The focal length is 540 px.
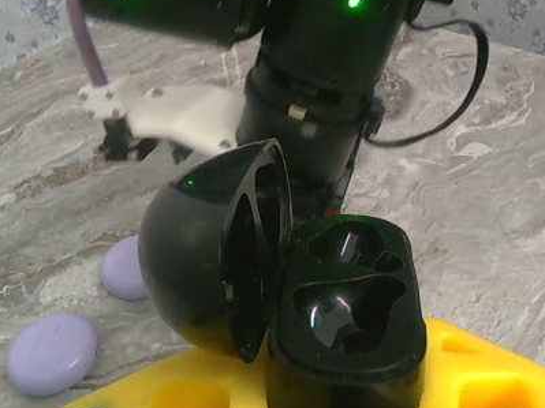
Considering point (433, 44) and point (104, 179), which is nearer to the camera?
point (104, 179)

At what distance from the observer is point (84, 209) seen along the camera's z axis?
0.442 m

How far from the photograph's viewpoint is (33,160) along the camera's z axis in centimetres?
49.0

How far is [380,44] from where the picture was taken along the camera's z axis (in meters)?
0.195

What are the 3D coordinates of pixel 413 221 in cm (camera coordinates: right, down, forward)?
(11.1, 1.4, 41.8)

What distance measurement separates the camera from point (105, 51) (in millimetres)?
639

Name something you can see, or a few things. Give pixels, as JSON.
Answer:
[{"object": "black case", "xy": [347, 304]}]

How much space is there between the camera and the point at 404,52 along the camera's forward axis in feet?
2.037

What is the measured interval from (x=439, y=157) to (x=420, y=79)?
0.452ft

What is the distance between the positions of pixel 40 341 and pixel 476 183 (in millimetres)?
344

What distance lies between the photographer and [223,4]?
187 mm

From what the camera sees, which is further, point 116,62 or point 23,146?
point 116,62

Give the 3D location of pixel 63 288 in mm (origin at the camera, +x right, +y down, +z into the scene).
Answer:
(-141, 57, 385)

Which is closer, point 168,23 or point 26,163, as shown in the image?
point 168,23

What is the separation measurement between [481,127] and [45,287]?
400 millimetres

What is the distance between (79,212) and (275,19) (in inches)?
11.59

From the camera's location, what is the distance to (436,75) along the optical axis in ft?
1.907

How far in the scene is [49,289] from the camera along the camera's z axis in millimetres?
385
